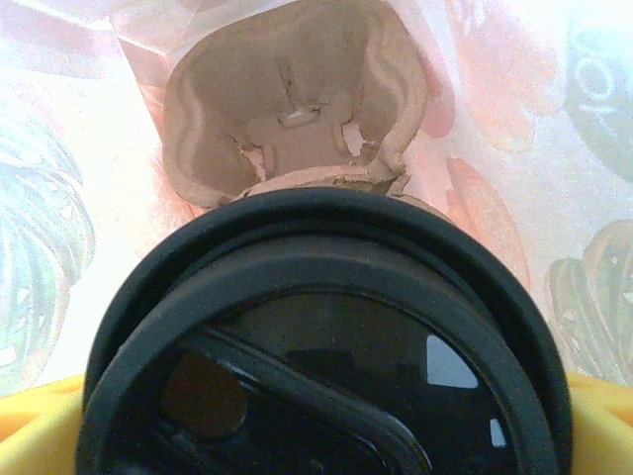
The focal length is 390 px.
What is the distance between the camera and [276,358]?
2.59 inches

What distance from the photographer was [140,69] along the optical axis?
0.678ft

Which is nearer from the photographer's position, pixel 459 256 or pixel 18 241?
pixel 459 256

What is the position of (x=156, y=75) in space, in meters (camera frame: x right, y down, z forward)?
(-0.083, -0.087, 0.207)

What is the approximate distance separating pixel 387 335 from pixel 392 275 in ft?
0.038

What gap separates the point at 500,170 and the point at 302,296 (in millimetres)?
186

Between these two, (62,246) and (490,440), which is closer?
(490,440)

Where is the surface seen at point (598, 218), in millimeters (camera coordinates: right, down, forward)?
(160, -12, 215)

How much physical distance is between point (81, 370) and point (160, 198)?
0.139 m

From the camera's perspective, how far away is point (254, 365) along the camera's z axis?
2.56 inches

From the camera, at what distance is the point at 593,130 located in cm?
20.3

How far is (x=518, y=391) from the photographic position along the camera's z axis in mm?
61

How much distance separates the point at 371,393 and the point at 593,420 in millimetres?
37

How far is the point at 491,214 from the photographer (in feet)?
0.715

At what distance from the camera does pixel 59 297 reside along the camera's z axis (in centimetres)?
24.9

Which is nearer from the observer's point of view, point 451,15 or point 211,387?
point 211,387

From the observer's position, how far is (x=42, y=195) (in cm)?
23.0
